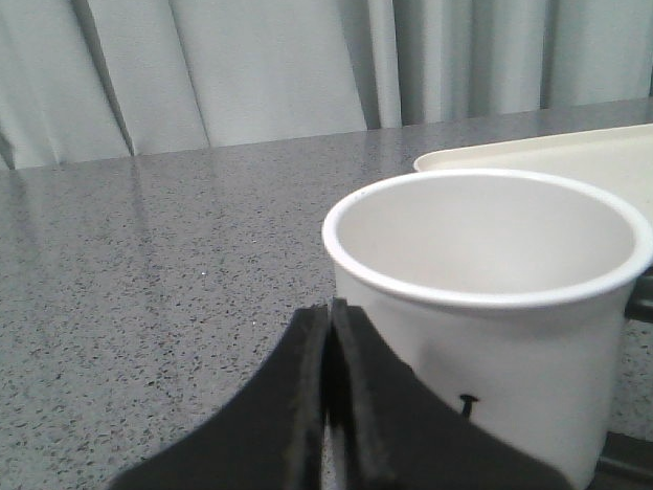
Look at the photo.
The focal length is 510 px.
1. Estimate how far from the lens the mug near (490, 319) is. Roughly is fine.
The mug near (490, 319) has a depth from the camera of 0.12 metres.
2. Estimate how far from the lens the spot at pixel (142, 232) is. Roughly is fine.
In this image, the depth of the spot at pixel (142, 232) is roughly 0.39 metres.
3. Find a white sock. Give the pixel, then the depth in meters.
The camera can't see the white sock from here.
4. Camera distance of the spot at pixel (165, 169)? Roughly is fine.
In camera coordinates, the spot at pixel (165, 169) has a depth of 0.54 metres.
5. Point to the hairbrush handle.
I can't spot any hairbrush handle.
